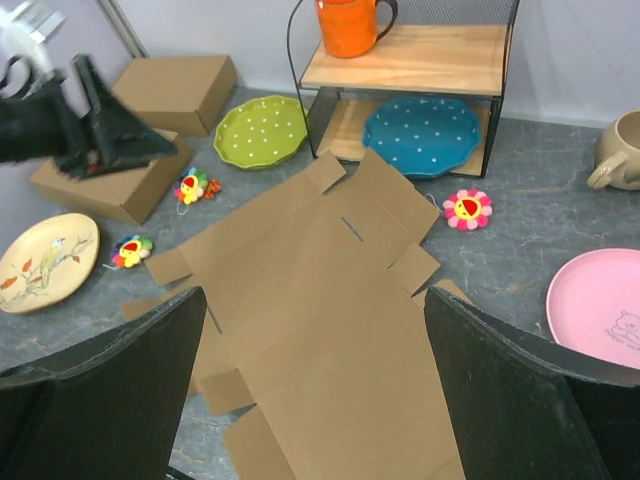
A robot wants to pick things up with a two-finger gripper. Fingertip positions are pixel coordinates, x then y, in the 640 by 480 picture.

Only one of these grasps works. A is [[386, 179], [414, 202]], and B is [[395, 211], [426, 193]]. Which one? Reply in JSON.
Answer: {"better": "B", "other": "too_narrow"}

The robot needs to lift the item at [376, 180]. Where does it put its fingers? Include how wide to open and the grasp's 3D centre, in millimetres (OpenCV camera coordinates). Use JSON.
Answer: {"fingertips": [[382, 200], [417, 181]], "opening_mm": 65, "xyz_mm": [130, -80, 621]}

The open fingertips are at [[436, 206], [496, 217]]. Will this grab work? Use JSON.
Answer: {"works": true}

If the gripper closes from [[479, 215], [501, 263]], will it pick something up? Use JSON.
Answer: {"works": false, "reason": "finger_hits_object"}

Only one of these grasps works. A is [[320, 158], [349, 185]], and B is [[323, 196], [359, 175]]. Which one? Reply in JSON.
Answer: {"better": "A", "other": "slips"}

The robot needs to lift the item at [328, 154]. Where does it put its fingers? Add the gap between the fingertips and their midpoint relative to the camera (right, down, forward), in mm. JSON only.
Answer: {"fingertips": [[305, 177], [337, 156]], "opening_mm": 73, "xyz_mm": [6, -133, 702]}

